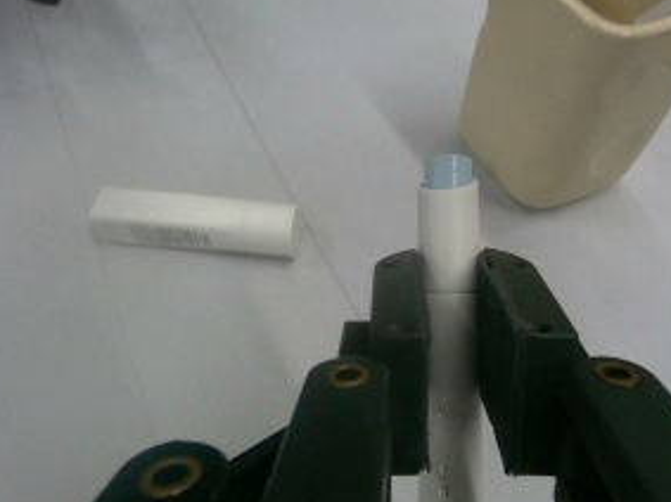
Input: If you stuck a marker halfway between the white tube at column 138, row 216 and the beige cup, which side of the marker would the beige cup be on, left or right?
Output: right
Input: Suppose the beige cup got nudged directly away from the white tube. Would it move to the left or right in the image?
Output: right
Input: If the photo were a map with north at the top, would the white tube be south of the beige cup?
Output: yes
